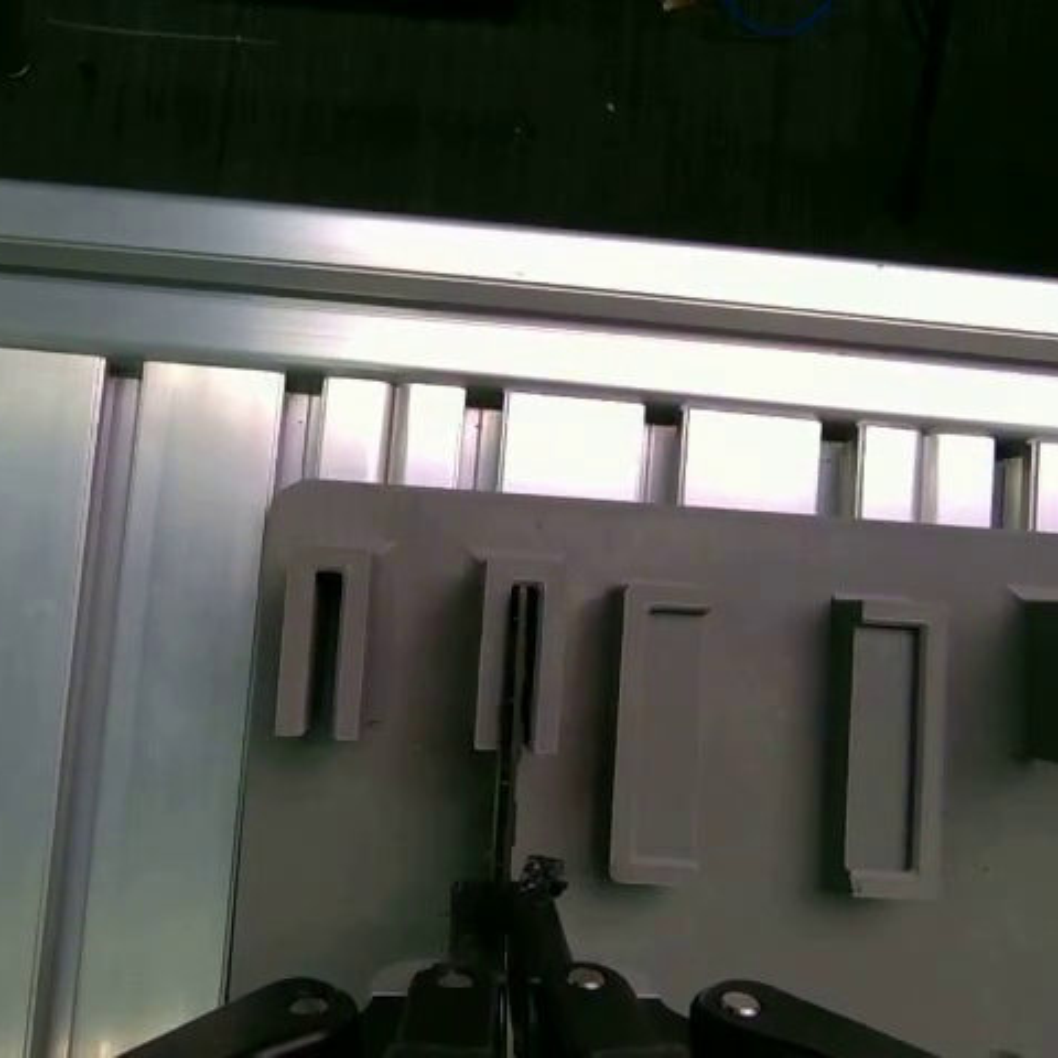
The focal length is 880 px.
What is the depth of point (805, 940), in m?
0.180
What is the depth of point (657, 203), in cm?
102.4
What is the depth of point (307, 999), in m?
0.106
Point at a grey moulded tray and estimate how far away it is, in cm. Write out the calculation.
Location: (803, 721)
Edges: (689, 998), (725, 512)
Size in pixels = sqrt((725 - 689)^2 + (998 - 512)^2) = 487 px
Actual size: about 10.1 cm
Distance = focal length * actual size / size in pixels = 880 * 10.1 / 487 = 18.3 cm
